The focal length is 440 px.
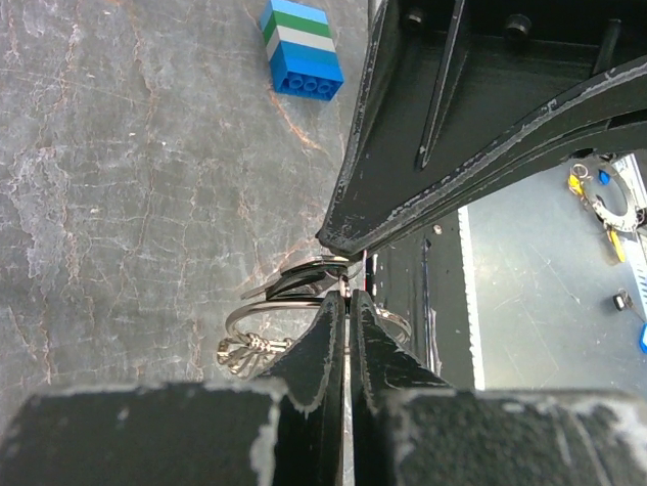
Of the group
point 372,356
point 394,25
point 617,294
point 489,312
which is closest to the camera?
point 372,356

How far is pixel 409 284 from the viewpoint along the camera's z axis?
426 millimetres

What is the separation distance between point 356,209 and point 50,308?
9.56 inches

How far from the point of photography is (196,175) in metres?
0.370

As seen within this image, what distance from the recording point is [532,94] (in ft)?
0.385

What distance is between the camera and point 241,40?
45.2 cm

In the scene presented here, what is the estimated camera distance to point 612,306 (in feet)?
1.868

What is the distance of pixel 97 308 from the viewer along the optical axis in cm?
29.9

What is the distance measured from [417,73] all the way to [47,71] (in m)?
0.329

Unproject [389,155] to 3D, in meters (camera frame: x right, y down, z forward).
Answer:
(0.020, -0.026, 0.132)

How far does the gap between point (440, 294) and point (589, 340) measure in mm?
234

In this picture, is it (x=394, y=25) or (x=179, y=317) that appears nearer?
(x=394, y=25)

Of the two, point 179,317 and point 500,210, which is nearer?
point 179,317

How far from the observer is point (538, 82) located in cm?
11.7

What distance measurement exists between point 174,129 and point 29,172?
110mm

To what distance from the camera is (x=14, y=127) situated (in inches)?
12.63

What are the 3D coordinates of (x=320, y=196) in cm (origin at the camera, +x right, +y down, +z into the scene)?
(-0.2, -4.3, 42.0)

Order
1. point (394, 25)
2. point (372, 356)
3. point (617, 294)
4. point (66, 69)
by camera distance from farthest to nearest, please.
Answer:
point (617, 294)
point (66, 69)
point (394, 25)
point (372, 356)

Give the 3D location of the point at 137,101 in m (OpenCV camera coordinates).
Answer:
(-0.152, -0.116, 0.371)

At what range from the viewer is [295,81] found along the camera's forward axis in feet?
1.449

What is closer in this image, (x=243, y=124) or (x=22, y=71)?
(x=22, y=71)

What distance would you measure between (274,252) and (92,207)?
13.7 cm

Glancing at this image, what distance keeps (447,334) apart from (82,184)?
0.333m
